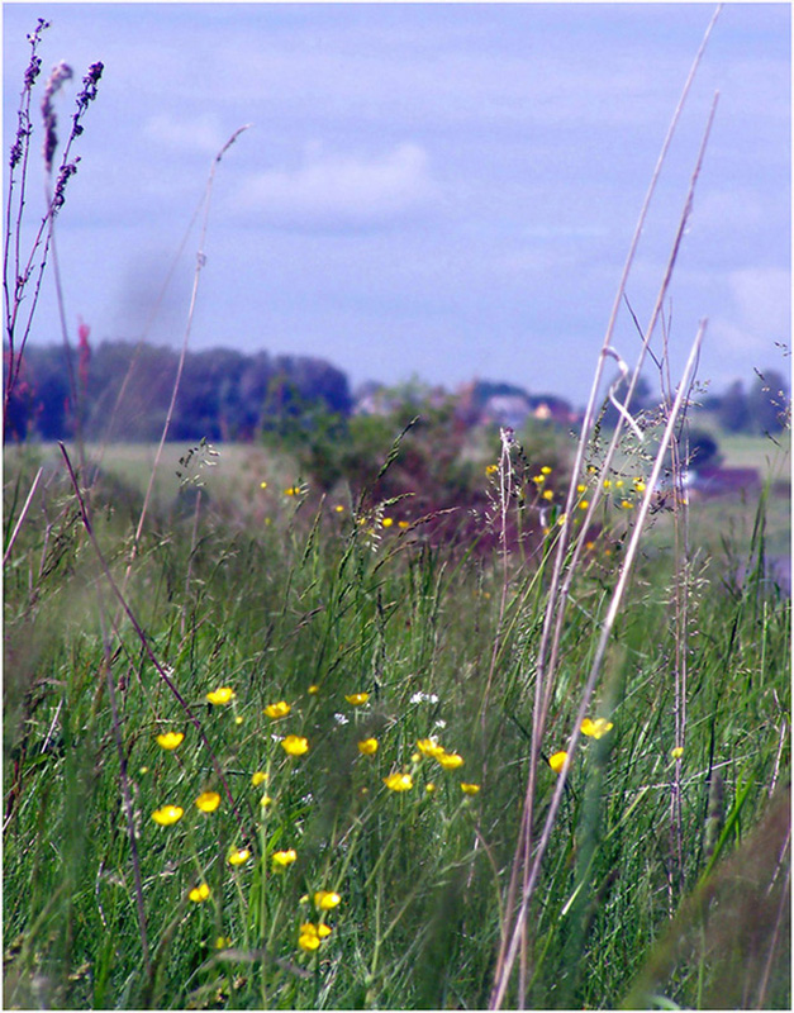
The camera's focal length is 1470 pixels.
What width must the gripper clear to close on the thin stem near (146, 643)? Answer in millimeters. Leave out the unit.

3

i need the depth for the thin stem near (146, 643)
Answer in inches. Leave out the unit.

41.1

